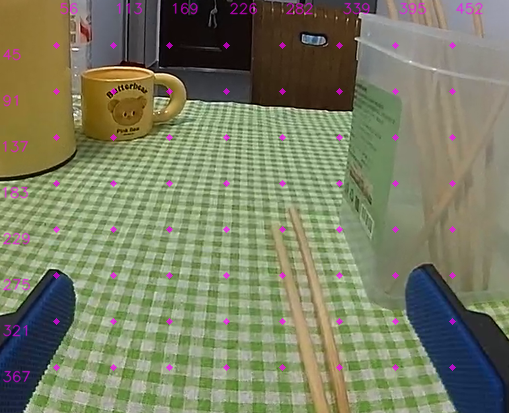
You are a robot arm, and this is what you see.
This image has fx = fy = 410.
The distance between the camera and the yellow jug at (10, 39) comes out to 312 mm.
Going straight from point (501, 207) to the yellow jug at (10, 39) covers 422 mm.
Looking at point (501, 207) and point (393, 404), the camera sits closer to point (393, 404).
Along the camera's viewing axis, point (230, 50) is 4531 mm out.
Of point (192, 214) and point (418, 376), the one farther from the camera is point (192, 214).
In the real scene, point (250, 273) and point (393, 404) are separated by 137 mm, point to point.
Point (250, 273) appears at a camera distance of 292 mm.
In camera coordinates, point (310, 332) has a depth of 244 mm.
